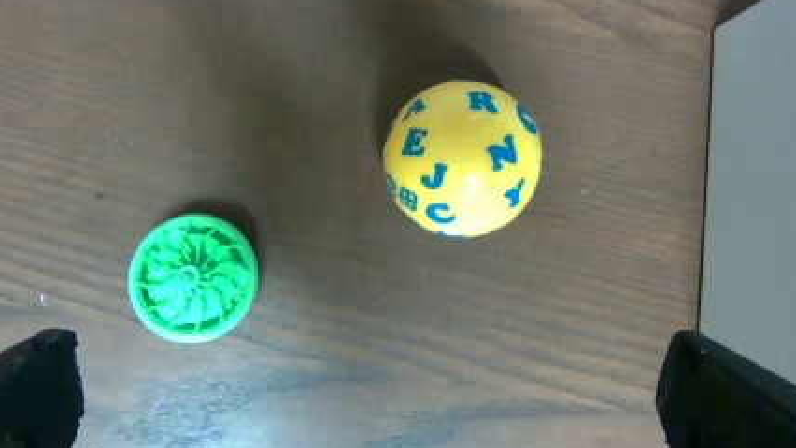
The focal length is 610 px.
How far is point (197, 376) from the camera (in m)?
0.26
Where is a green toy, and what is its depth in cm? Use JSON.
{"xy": [193, 271], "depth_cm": 24.6}
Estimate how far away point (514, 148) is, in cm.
23.1
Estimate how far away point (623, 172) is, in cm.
30.1
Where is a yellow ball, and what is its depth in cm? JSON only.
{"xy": [462, 152], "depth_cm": 22.8}
